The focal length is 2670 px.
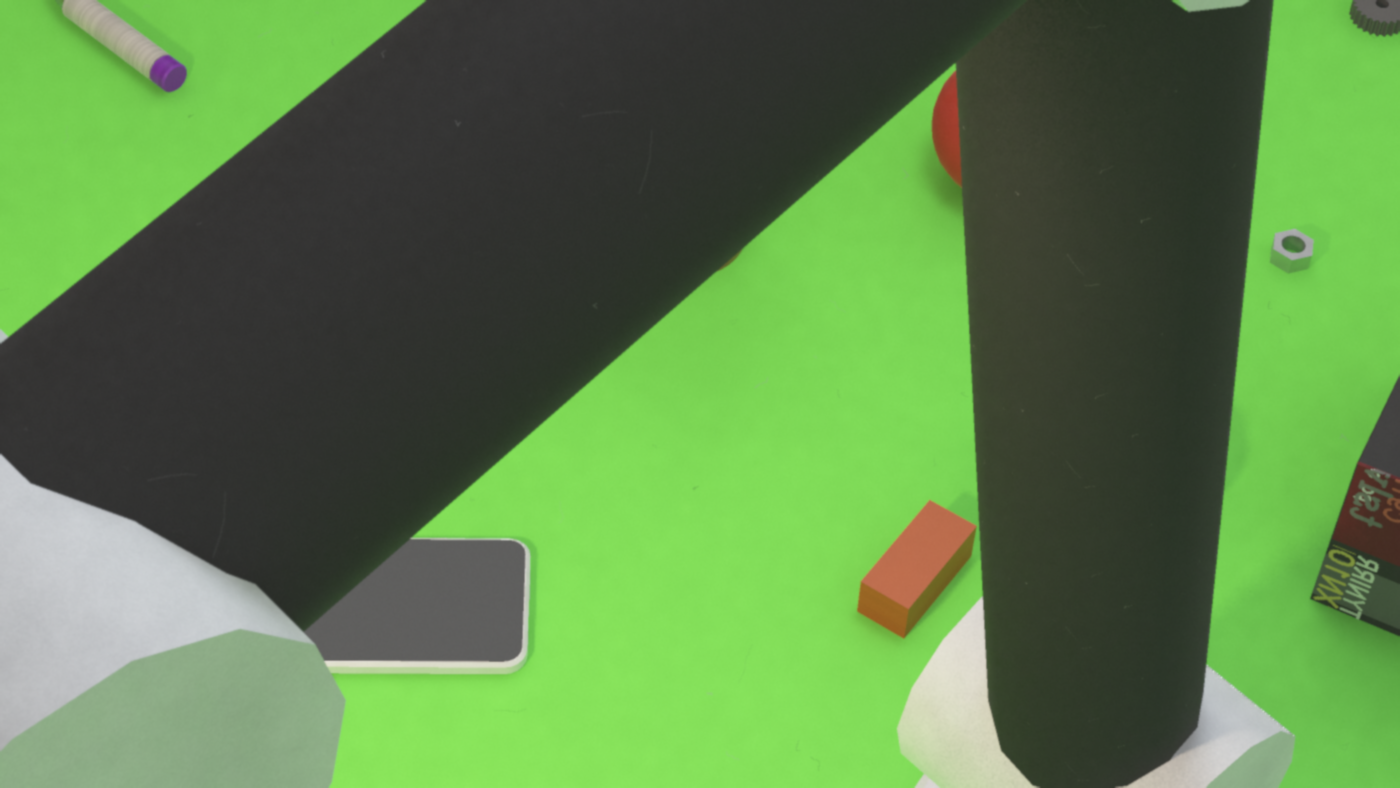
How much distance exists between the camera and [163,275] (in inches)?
18.89

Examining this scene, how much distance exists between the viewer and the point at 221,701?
18.07 inches

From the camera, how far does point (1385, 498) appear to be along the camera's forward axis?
3.728 ft

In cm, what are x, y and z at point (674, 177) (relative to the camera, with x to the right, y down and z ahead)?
(-0.5, -4.0, 49.9)

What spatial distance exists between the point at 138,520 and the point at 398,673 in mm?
706

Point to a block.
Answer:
(916, 569)

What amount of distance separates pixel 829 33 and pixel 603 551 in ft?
2.357

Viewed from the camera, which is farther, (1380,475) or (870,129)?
(1380,475)

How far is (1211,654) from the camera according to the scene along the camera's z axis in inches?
46.60

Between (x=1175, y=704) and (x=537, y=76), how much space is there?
1.633 feet

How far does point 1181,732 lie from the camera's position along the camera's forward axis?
94.8 centimetres

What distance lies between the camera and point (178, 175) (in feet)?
4.453

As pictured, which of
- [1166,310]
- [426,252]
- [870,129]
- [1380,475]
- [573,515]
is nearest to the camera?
[426,252]

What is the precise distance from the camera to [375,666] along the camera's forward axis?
45.59 inches

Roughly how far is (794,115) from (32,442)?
155 millimetres

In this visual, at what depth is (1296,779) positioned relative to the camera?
114.3 centimetres

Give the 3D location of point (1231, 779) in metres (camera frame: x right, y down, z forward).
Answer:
(0.193, 0.140, 0.968)

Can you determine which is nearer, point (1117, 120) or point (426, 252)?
point (426, 252)
